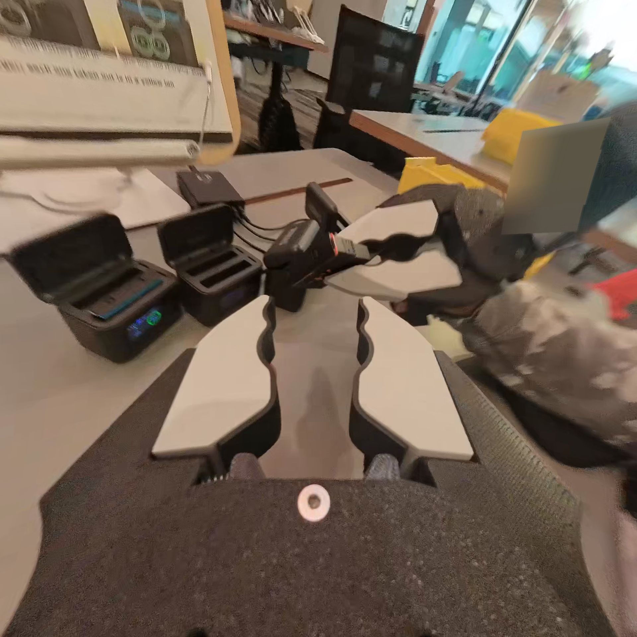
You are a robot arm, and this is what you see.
Depth check: which is nearer the camera, the black power hub @ 210,189 or the wooden stand @ 229,82?
Answer: The wooden stand.
i need the depth for the surface at 557,99
Answer: Approximately 106.2 centimetres.
How far apart are the wooden stand @ 229,82 and the surface at 615,92 in real space, point to point?
Answer: Approximately 626.0 centimetres.
If you stretched a string from the surface at 203,392 straight to the surface at 131,127, how long would it be?
Answer: Approximately 30.9 centimetres.
